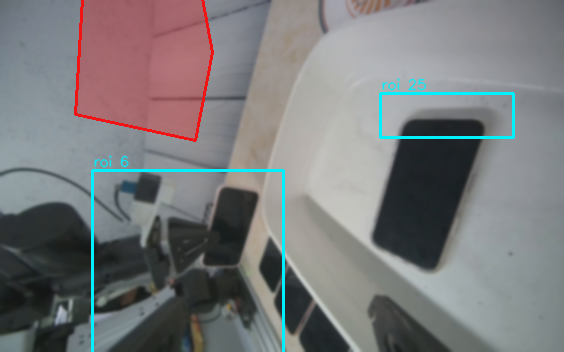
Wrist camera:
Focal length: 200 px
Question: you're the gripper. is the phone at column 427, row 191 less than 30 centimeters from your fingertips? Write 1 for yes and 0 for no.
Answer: 1

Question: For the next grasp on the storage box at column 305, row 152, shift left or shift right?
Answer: right

